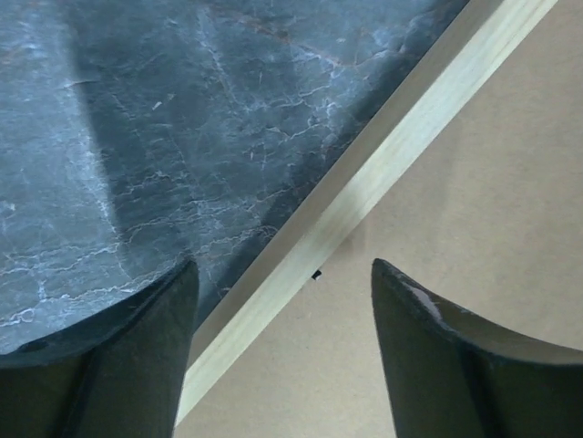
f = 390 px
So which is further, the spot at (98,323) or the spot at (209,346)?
the spot at (209,346)
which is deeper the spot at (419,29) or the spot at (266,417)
the spot at (266,417)
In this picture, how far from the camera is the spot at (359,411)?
22.2 cm
